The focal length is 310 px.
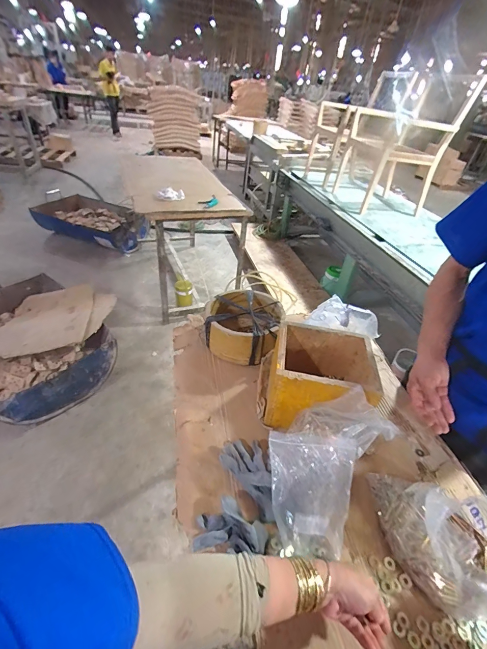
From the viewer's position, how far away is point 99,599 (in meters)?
0.224

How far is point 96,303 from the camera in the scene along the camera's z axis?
1.999m

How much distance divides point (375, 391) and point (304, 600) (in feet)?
1.176

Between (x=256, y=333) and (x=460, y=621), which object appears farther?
(x=256, y=333)

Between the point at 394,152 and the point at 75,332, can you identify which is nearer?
the point at 75,332

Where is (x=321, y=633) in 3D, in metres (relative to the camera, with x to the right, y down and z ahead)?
(0.113, 0.451, 0.457)

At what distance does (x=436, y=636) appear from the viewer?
464 millimetres

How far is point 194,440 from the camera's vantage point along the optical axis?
0.691 m

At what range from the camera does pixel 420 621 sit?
0.478 m

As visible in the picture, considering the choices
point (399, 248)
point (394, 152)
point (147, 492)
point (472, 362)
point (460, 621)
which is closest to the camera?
point (460, 621)

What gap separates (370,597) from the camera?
1.306 ft

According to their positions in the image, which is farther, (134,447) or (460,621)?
(134,447)

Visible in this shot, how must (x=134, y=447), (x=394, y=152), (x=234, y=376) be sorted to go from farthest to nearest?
(x=394, y=152), (x=134, y=447), (x=234, y=376)

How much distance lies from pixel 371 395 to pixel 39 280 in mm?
2273

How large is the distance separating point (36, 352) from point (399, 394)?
1784 millimetres

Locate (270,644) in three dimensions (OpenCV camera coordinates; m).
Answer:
(0.039, 0.455, 0.446)

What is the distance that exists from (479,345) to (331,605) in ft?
1.786

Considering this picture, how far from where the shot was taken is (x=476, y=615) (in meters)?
0.472

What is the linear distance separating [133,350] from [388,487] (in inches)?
69.39

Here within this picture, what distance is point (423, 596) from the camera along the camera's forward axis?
0.505 metres

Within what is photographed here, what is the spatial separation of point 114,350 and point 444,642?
1.613 m

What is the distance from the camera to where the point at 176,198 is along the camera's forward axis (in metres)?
1.960

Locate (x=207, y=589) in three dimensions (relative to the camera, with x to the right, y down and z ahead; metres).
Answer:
(-0.037, 0.273, 0.322)
